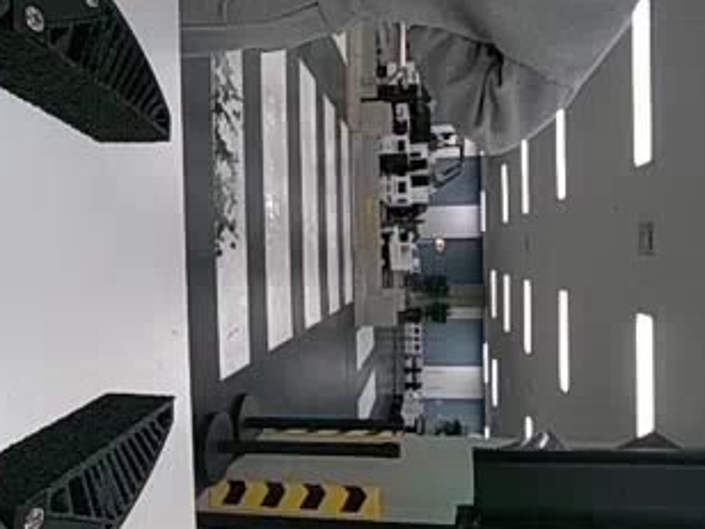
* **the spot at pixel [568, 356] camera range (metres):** 5.978
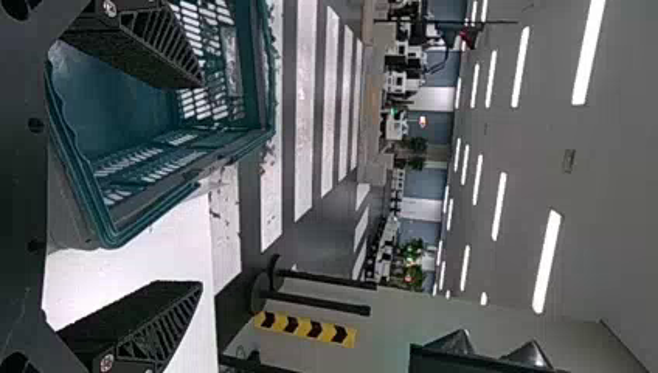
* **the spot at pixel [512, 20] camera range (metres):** 6.283
